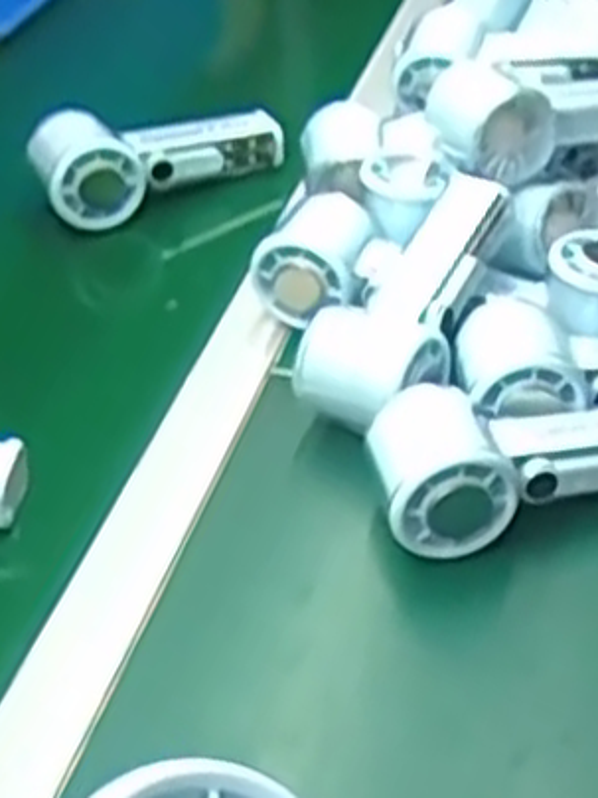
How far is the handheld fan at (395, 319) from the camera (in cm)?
65.7
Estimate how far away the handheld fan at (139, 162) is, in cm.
82.8
